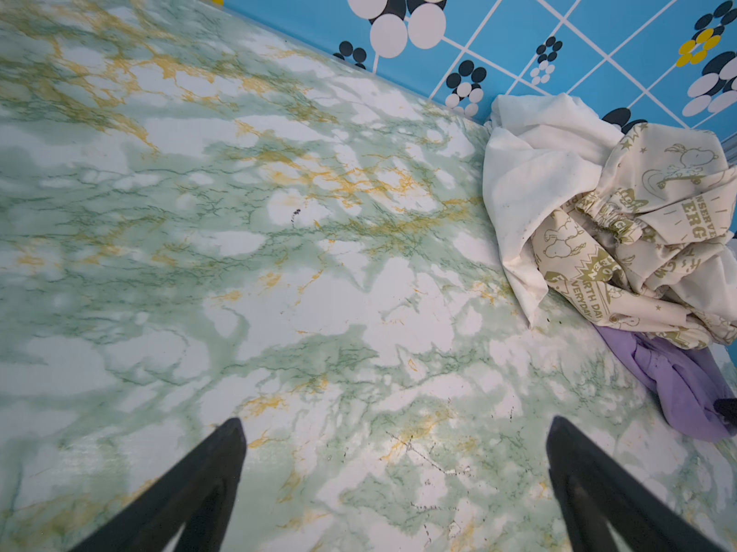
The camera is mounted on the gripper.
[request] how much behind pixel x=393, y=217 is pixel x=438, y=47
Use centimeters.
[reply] 9.2 cm
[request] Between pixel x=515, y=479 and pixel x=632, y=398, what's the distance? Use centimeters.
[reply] 22.9 cm
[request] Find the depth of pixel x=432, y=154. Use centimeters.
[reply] 42.4 cm
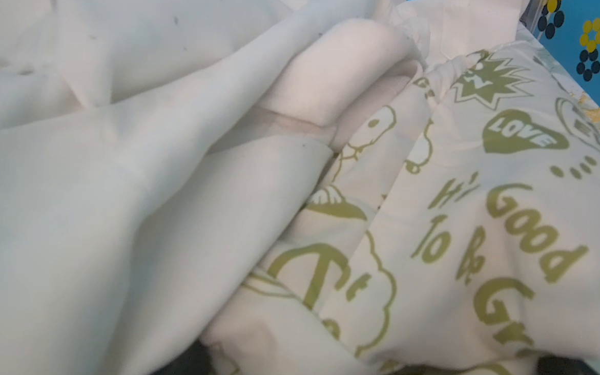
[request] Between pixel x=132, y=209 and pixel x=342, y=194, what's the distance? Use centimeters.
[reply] 5.9 cm
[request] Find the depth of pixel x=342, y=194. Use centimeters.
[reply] 11.7 cm
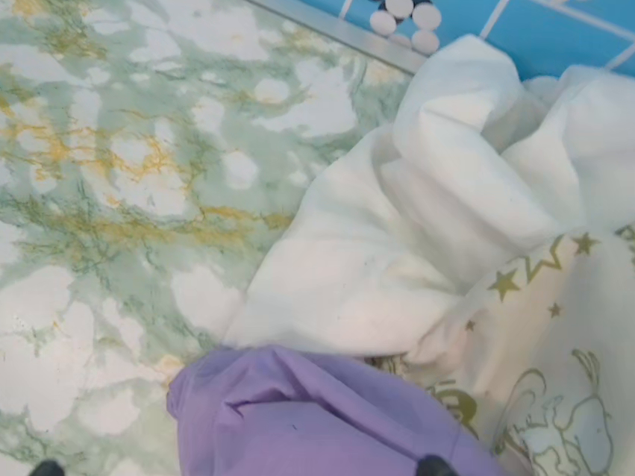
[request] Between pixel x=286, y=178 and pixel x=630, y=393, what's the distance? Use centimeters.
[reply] 25.3 cm
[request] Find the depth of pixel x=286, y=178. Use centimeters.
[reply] 39.6 cm
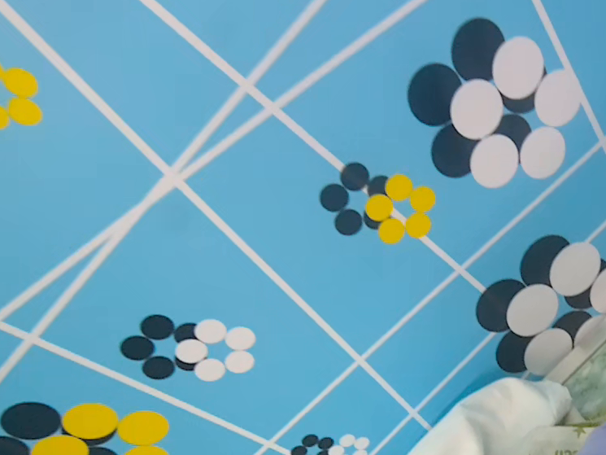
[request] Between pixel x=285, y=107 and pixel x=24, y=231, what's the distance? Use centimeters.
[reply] 17.0 cm
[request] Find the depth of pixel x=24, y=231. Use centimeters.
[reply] 42.7 cm
